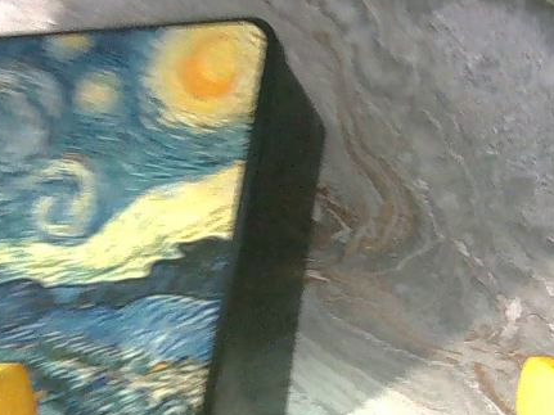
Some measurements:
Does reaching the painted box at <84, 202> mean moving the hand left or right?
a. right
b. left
b
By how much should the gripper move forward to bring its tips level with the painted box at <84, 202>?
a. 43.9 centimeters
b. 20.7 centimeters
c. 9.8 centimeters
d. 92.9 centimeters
c
